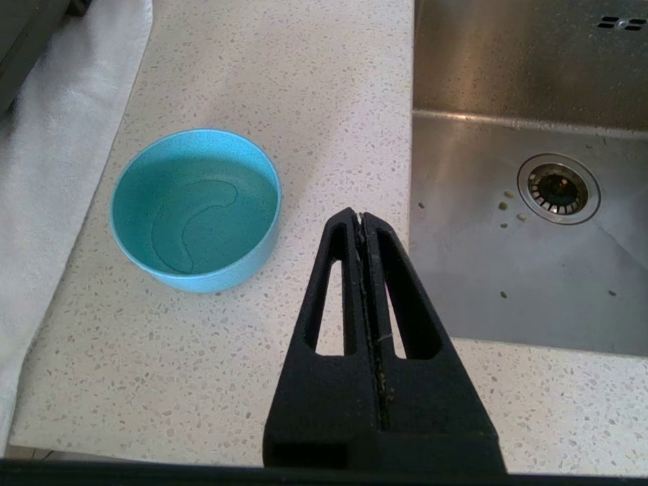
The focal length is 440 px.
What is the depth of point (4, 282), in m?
0.317
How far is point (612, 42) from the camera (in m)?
0.546
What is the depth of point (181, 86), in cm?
40.3
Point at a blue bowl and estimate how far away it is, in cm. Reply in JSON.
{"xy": [194, 211], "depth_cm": 33.8}
